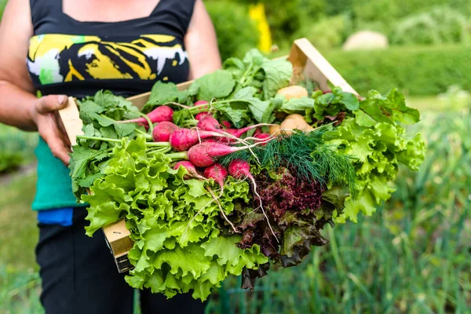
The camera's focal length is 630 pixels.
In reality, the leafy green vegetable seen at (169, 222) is 10.4 inches wide.
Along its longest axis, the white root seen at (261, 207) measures 4.4 inches.
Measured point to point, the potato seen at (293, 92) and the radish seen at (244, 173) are 10.5 inches apart.
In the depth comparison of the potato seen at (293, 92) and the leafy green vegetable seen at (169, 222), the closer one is the leafy green vegetable.
